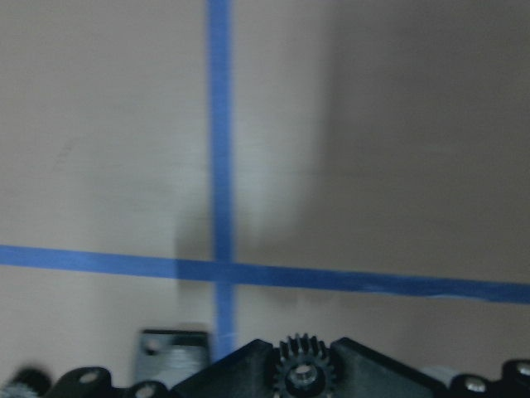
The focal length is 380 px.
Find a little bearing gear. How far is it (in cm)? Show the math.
Pixel: (304, 375)
Edges: (276, 366), (333, 366)
Size in the image = 333 - 276 = 57 px
Actual size ~ 1.7 cm
Distance = focal length * actual size / size in the image = 380 * 1.7 / 57 = 11.3 cm
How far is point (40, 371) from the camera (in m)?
0.19
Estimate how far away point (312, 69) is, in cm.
16.2
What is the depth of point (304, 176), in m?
0.17
